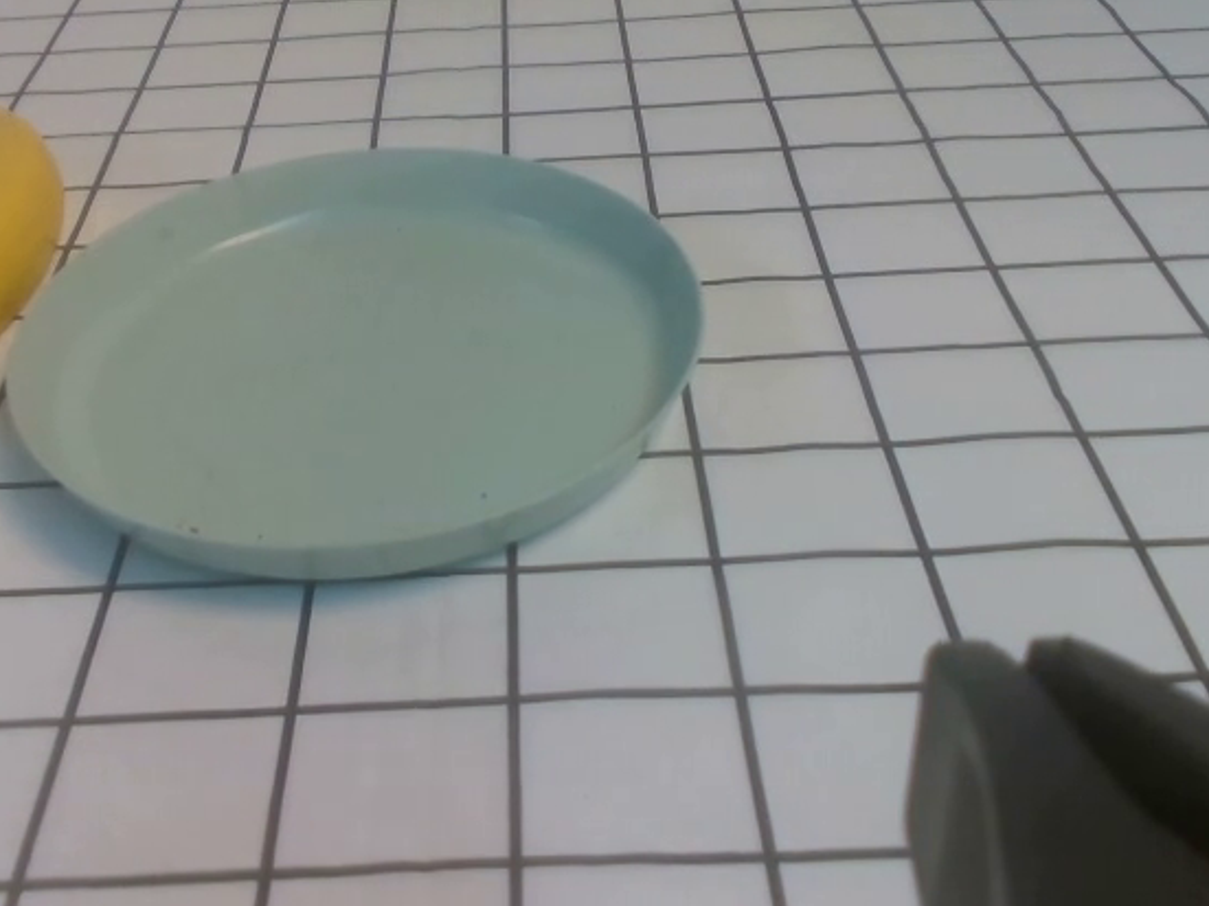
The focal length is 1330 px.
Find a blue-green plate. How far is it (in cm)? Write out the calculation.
Pixel: (347, 363)
Edge pixels: (8, 397), (701, 334)
Size in the image = √((701 − 8)² + (397 − 334)²) = 696 px
Actual size ≈ 19.4 cm
Depth = focal length × actual size / size in the image = 1330 × 19.4 / 696 = 37.1 cm
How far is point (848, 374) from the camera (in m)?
0.391
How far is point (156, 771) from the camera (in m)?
0.289
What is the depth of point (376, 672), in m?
0.308
